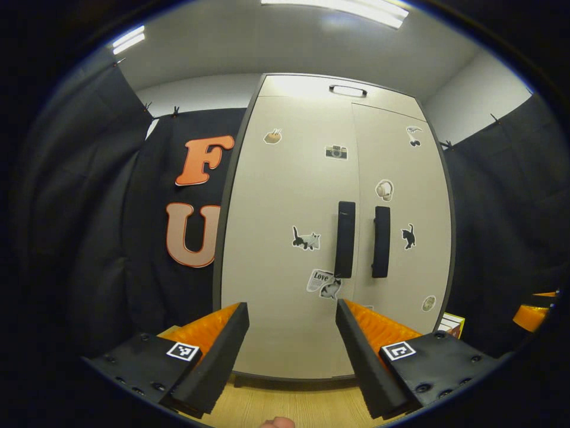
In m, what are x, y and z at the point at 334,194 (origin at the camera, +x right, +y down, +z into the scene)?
(0.094, -0.042, 0.348)

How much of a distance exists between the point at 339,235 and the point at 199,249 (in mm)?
672

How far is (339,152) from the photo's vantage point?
367mm

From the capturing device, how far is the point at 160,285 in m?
0.755

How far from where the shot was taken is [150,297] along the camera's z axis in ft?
2.298

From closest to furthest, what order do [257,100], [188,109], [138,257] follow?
[257,100] → [138,257] → [188,109]

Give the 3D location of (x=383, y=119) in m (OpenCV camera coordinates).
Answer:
(0.253, -0.282, 0.387)

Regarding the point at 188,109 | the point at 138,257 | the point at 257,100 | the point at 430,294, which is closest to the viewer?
the point at 430,294

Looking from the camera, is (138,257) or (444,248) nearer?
(444,248)

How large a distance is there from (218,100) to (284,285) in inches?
51.88

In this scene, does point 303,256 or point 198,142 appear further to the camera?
point 198,142

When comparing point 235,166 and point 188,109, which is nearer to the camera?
point 235,166

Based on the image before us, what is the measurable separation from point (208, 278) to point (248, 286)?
55.1 centimetres

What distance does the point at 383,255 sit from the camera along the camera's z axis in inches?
11.73

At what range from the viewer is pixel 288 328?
305 millimetres

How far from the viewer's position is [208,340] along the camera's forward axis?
0.079 metres

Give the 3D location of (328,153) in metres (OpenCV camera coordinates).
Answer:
(0.089, -0.144, 0.368)

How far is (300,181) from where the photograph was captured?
0.356 m

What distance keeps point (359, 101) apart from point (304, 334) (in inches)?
25.46

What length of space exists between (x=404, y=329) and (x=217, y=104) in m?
1.397

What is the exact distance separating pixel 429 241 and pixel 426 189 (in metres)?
0.132

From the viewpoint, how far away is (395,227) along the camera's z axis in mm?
331

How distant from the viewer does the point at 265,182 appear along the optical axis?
0.359m
